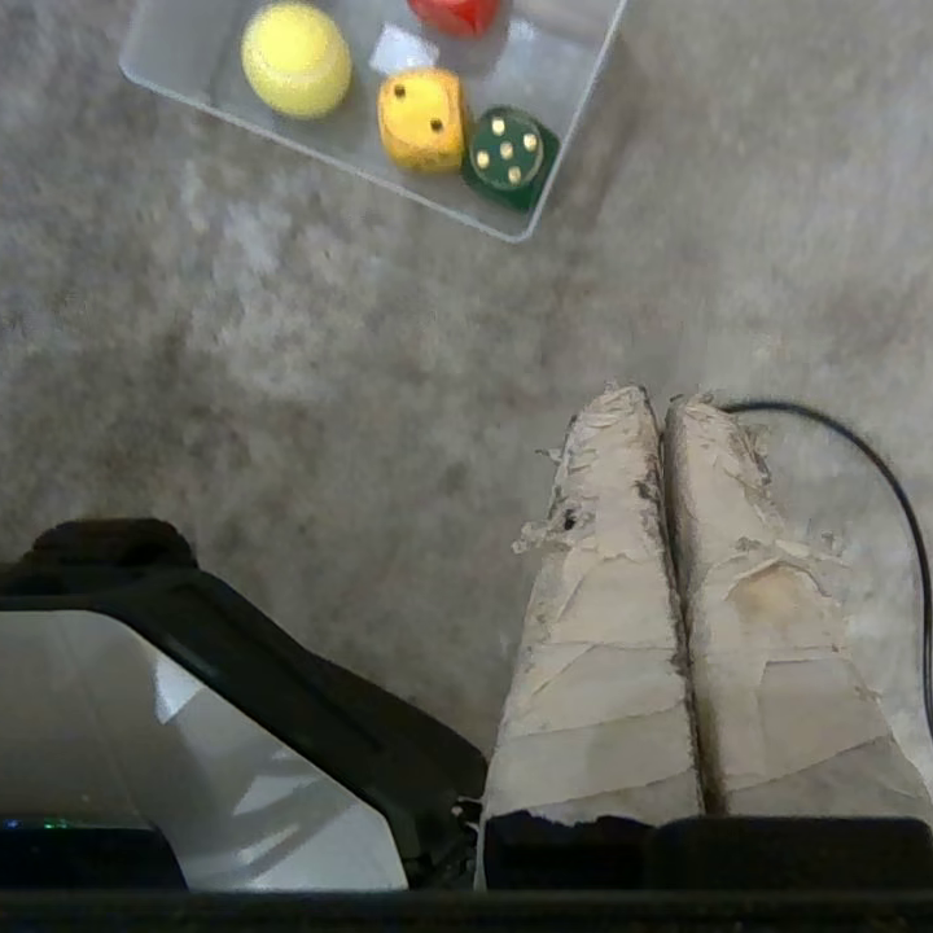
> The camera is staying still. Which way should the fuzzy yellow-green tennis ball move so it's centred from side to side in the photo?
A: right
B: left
A
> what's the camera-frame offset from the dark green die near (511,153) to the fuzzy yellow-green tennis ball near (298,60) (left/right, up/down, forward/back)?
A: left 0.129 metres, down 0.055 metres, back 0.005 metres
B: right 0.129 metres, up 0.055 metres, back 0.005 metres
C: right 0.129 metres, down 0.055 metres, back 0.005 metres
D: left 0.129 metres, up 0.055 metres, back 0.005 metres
D
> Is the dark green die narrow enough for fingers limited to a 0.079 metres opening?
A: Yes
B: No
A
